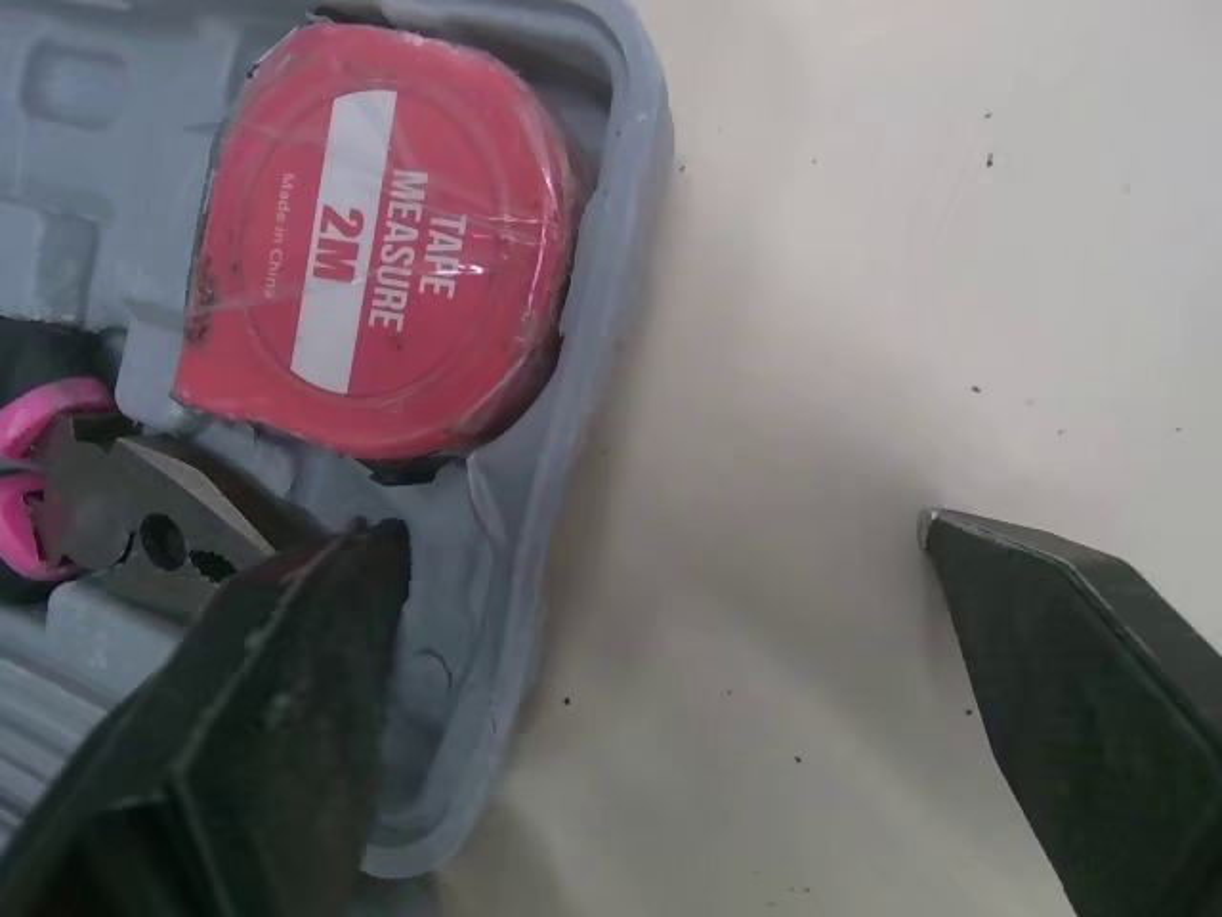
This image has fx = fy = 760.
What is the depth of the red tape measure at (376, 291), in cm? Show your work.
Real size ≈ 5.4 cm
Endpoints: (348, 455), (422, 37)
Apparent size = √((422 − 348)² + (455 − 37)²) = 424 px
Distance = focal length × real size / apparent size = 760 × 5.4 / 424 = 9.7 cm
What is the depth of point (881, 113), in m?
0.10
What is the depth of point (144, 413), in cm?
12.2
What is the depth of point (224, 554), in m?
0.11
